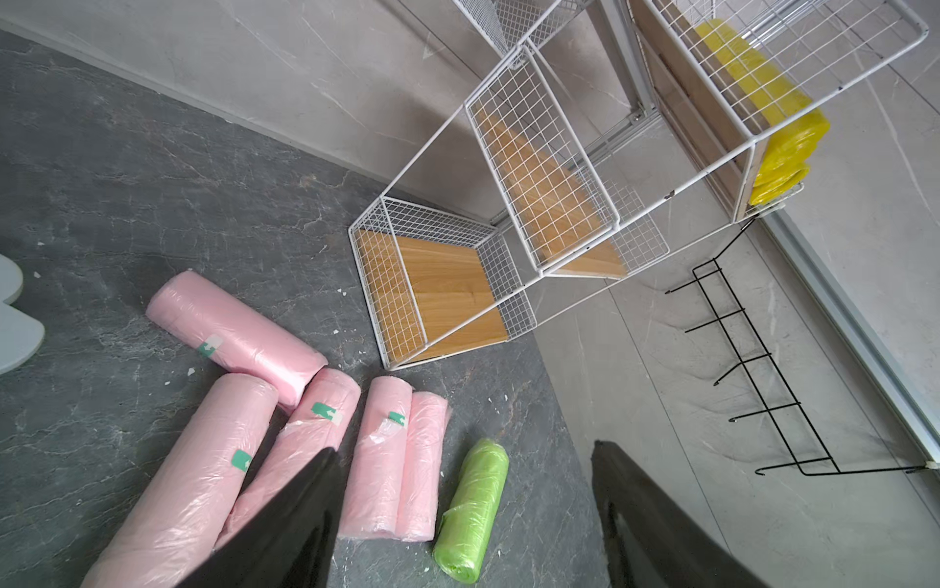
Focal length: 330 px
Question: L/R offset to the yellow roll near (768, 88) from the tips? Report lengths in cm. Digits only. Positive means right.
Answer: 19.0

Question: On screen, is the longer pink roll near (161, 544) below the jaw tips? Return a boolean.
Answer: true

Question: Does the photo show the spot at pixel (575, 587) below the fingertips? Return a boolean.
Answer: true

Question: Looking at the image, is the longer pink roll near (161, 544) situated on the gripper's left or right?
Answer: left

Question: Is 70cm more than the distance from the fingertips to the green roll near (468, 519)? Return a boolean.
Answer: true

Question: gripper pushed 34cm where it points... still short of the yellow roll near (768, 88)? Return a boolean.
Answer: false

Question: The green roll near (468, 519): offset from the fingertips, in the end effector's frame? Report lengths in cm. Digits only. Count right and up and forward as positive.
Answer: (-0.1, -28.8, 14.6)

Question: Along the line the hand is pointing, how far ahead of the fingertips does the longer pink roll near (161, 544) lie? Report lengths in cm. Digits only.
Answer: 4.4

